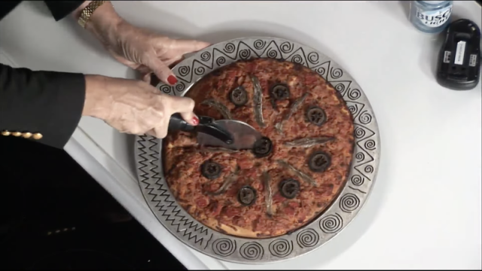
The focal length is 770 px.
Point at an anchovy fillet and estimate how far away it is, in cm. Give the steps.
Location: (257, 101)
Endpoints: (254, 76), (260, 126)
Size in pixels = √((260 - 254)² + (126 - 76)²) = 50 px
Real size ≈ 8.0 cm
Depth = focal length · real size / size in pixels = 770 · 8.0 / 50 = 123.2 cm
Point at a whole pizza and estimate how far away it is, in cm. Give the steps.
Location: (273, 160)
Endpoints: (193, 216), (331, 86)
Size in pixels = √((331 - 193)² + (216 - 86)²) = 190 px
Real size ≈ 29.3 cm
Depth = focal length · real size / size in pixels = 770 · 29.3 / 190 = 118.7 cm
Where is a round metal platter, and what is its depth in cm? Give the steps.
Location: (300, 235)
Endpoints: (164, 224), (361, 91)
Size in pixels = √((361 - 164)² + (224 - 91)²) = 238 px
Real size ≈ 36.7 cm
Depth = focal length · real size / size in pixels = 770 · 36.7 / 238 = 118.7 cm
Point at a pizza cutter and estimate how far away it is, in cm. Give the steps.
Location: (218, 132)
Endpoints: (169, 123), (260, 138)
Size in pixels = √((260 - 169)² + (138 - 123)²) = 92 px
Real size ≈ 14.3 cm
Depth = focal length · real size / size in pixels = 770 · 14.3 / 92 = 119.7 cm
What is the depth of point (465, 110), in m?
1.236
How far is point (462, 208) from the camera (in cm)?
121.2
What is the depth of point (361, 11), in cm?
129.0
